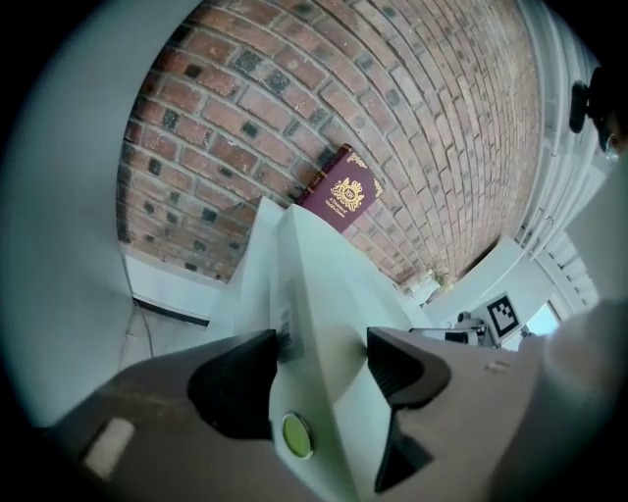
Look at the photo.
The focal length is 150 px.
1. Can you tell how far the spot at pixel (294, 377) is from the camera?
About 0.066m.
2. ok so the spot at pixel (332, 194) and the spot at pixel (444, 235), which one is further away from the camera in this shot
The spot at pixel (444, 235).
3. What's the depth to the spot at pixel (404, 136)?
About 0.301m.
4. how far is the spot at pixel (393, 205) from the spot at pixel (332, 194) in real life
About 0.253m.
